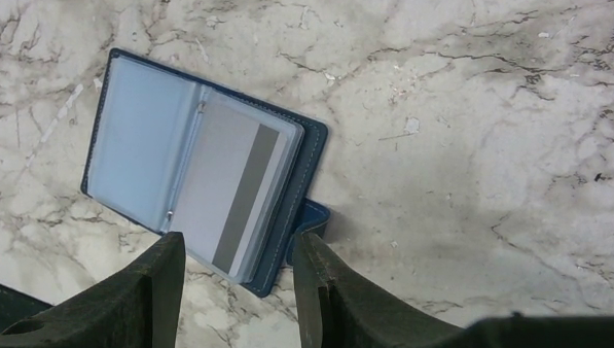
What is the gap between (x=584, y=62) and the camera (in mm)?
192

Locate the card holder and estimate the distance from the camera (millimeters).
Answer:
(130, 138), 273 millimeters

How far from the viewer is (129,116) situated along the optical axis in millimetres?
272

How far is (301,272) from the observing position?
0.446 feet

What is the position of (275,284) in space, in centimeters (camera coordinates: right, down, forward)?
(-1.9, 6.3, 25.3)

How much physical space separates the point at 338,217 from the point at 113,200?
0.496 feet

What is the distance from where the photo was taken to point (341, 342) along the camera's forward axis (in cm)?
7.6

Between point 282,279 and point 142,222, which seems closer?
point 282,279

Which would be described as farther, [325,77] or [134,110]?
[134,110]

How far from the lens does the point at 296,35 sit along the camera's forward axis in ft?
0.784

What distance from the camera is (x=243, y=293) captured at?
0.262 meters

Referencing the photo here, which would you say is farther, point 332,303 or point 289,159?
point 289,159

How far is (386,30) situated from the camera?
0.725 ft

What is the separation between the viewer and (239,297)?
26.3 centimetres

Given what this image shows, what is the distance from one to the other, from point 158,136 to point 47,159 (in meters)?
0.123

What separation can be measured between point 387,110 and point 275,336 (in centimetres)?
14.1

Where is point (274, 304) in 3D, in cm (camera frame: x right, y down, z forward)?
(-1.9, 7.5, 25.4)

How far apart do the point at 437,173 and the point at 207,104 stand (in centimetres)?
12.9
